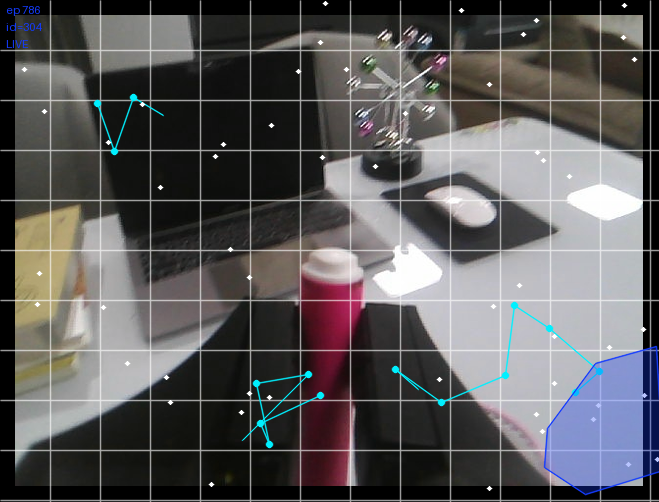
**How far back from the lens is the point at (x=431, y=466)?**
About 0.071 m

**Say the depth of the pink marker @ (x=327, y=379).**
About 0.110 m

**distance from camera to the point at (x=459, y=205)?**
About 0.664 m

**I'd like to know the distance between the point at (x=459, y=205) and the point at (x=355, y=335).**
About 0.582 m

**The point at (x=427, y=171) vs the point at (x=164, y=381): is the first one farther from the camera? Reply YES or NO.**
YES

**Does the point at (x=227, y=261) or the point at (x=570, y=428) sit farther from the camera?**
The point at (x=227, y=261)

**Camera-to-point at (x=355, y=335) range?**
About 0.111 m

